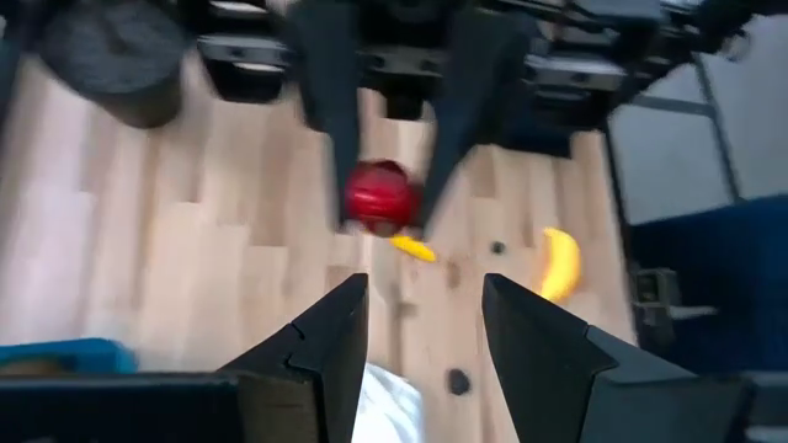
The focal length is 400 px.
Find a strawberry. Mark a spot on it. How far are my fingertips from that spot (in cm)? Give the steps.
Where the fingertips would meet: pixel (433, 294), depth: about 11.0 cm
Strawberry: pixel (378, 195), depth: about 11.7 cm
Ahead = object depth - fingertip depth = 11.7 - 11.0 = 0.7 cm
Right of the fingertips: about -1.5 cm
Down from the fingertips: about -2.8 cm
Straight-line distance = sqrt(ahead^2 + right^2 + down^2) = sqrt(0.7^2 + (-1.5)^2 + (-2.8)^2) = 3.3 cm
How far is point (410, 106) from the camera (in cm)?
18.4
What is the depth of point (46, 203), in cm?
38.7
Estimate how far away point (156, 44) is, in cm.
37.0
